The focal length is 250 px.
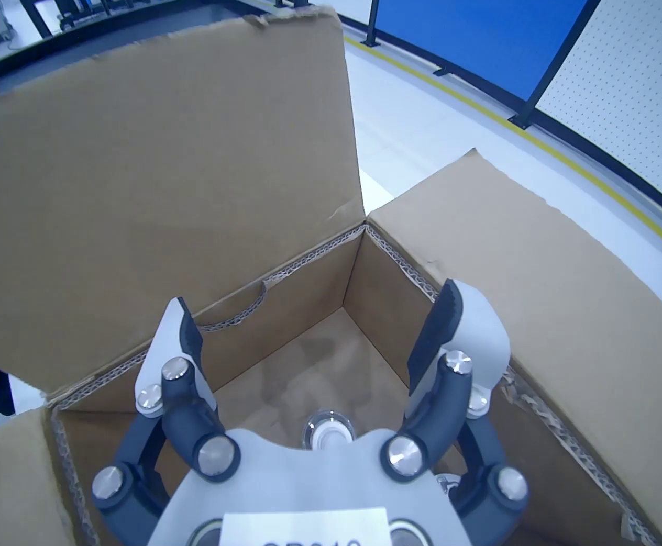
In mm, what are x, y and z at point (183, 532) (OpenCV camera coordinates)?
(-29, 51, 45)

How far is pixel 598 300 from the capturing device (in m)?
0.168

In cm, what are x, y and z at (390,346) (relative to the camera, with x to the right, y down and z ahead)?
(6.1, 7.8, 26.6)

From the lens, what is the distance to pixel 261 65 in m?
0.107

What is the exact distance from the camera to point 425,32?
5.858ft

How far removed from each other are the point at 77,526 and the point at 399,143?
174.1 cm

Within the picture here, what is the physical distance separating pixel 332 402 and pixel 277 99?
0.270 metres

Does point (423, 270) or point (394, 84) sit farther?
point (394, 84)

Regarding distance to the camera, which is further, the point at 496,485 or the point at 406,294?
the point at 406,294

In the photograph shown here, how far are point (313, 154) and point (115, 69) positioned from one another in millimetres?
92

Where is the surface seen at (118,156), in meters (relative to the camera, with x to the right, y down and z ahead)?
(-0.084, -0.046, 0.093)

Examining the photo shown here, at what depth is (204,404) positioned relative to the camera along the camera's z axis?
70 millimetres

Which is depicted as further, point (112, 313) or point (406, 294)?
point (406, 294)

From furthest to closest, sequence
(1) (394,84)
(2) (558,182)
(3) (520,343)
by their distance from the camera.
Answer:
1. (1) (394,84)
2. (2) (558,182)
3. (3) (520,343)

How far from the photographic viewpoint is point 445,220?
0.638ft

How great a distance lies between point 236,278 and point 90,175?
86mm

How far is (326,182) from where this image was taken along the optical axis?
0.516 ft

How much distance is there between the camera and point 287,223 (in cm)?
15.6

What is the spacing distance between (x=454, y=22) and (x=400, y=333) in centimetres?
240.2

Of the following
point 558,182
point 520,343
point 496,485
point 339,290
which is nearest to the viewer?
point 496,485

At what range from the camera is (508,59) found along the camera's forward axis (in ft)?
5.062

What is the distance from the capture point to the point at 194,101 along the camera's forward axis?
10.0 cm

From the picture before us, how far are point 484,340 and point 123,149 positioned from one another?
147 mm
